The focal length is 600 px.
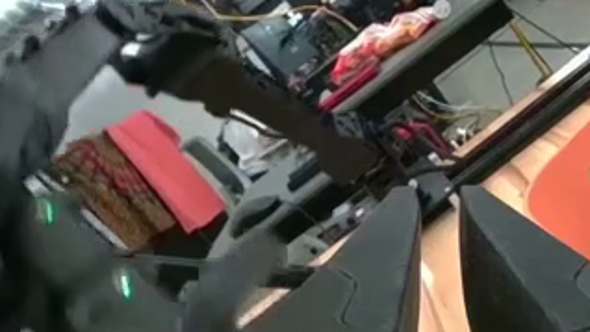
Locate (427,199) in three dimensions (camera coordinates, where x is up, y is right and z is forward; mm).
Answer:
(-41, 165, 730)

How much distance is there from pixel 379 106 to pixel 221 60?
509 millimetres

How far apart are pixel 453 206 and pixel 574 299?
68.2 centimetres

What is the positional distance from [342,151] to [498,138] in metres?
0.217

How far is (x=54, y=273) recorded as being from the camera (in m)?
0.322

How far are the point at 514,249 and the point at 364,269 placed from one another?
20 mm

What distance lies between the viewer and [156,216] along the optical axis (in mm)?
3353

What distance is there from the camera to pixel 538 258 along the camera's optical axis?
0.073 meters

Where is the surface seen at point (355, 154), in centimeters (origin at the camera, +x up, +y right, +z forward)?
(1.4, 7.4, 71.6)

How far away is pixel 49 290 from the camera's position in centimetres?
31.9

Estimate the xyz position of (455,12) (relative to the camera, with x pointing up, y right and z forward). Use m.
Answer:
(0.282, 0.296, 1.056)

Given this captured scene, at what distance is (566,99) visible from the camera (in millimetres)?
720

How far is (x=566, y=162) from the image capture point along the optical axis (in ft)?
1.145

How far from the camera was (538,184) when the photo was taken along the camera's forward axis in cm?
34.2

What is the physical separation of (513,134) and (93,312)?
1.875 feet

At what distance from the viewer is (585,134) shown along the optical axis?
0.355m

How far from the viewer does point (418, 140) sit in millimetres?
811

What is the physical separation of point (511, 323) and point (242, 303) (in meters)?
0.209
